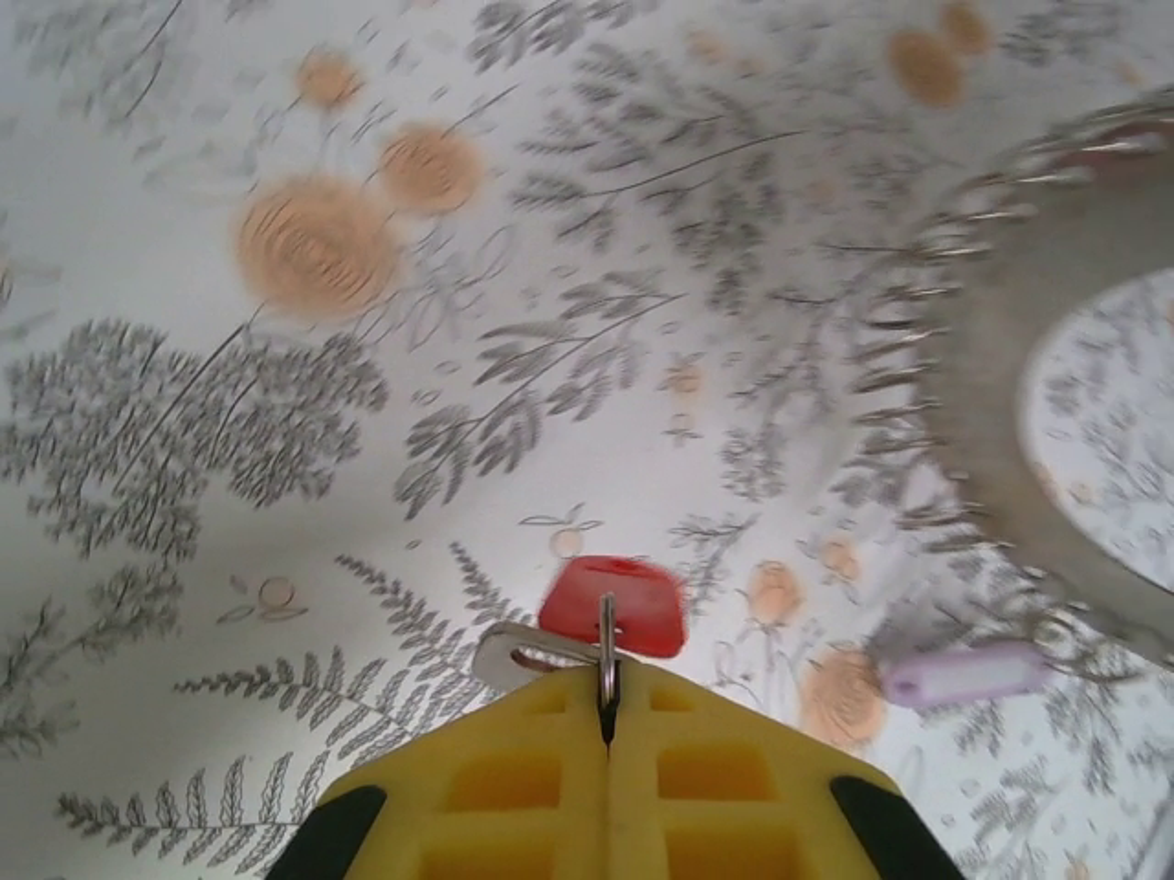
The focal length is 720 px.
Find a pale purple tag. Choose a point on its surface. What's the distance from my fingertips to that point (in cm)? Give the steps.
Where the fingertips would meet: pixel (606, 702), depth ≈ 9.4 cm
Pale purple tag: pixel (958, 677), depth ≈ 21.6 cm
Ahead = object depth - fingertip depth = 21.6 - 9.4 = 12.2 cm
Right of the fingertips ≈ 11.0 cm
Down from the fingertips ≈ 3.8 cm
Total distance = √(ahead² + right² + down²) = √(12.2² + 11.0² + 3.8²) = 16.9 cm
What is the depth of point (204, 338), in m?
0.177
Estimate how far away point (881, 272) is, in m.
0.261
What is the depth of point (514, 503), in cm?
19.3
